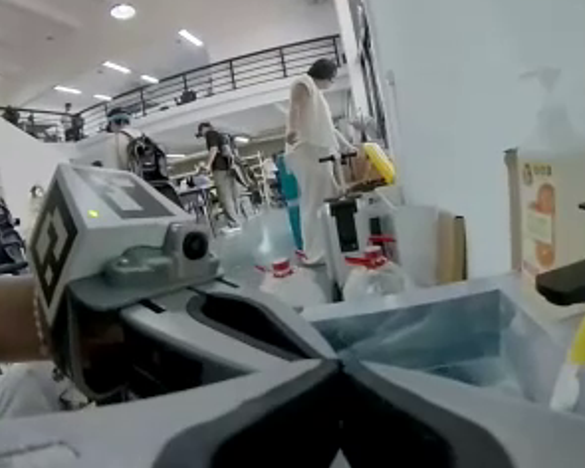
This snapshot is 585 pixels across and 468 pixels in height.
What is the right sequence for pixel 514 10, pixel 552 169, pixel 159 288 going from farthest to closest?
pixel 514 10
pixel 552 169
pixel 159 288

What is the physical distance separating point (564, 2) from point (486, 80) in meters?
0.337

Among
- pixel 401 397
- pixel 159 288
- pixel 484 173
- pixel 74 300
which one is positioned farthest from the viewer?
pixel 484 173

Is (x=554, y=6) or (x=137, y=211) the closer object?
(x=137, y=211)

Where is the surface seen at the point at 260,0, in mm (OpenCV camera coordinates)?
(-744, -4520, 4921)

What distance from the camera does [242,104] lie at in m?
5.708

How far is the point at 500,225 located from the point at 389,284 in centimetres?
39.6

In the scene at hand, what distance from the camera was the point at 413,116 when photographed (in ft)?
4.680

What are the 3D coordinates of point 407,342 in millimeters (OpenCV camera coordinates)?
(185, 181, 455)

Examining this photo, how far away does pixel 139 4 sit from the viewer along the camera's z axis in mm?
4714

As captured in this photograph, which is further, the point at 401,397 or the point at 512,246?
the point at 512,246

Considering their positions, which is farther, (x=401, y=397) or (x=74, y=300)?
(x=74, y=300)

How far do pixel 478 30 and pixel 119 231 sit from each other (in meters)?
0.870

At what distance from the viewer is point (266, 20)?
5.155 m

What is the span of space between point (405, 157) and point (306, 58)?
14.777 ft

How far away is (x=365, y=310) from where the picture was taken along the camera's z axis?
466mm

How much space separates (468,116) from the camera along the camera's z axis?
0.764 metres

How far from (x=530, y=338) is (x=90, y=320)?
1.530 ft

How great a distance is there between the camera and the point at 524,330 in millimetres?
336

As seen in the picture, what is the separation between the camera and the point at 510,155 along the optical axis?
0.541 m

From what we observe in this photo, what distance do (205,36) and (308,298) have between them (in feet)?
20.704

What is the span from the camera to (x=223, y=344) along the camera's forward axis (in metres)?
0.124

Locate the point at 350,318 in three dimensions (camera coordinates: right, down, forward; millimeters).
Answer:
(90, 136, 464)
